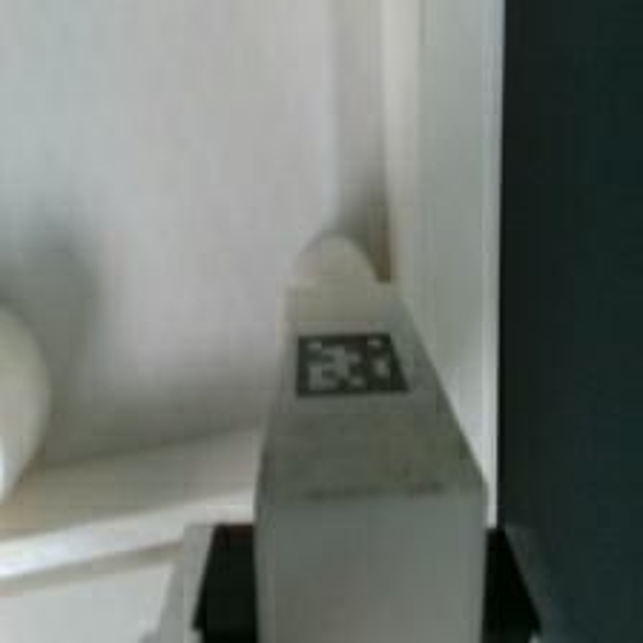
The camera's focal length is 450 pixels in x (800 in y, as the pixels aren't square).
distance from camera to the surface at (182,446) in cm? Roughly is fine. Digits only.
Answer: 16
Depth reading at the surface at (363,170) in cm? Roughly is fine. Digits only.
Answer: 15
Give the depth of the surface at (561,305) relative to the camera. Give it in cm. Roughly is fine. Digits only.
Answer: 16
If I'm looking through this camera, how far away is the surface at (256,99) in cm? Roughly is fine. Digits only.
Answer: 14
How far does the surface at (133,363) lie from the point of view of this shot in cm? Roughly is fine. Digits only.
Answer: 16
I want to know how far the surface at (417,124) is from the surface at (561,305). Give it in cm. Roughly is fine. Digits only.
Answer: 7
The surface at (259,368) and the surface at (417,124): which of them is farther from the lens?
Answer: surface at (259,368)
